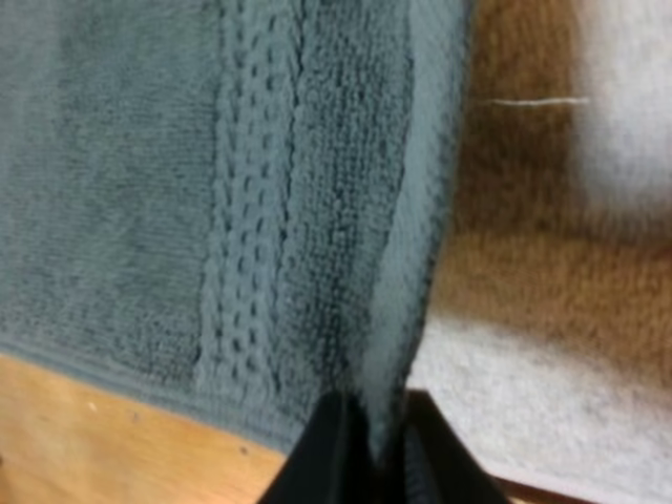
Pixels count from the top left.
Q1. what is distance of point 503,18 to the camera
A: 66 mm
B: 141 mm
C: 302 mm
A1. B

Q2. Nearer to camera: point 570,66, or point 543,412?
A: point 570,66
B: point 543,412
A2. A

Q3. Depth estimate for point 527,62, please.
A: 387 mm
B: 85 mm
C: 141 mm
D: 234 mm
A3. C

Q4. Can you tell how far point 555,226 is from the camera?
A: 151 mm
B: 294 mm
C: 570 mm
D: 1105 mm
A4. A

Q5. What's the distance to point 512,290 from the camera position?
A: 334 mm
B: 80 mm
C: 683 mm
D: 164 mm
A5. D

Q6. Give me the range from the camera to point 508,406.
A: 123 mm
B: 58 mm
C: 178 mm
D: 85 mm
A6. C

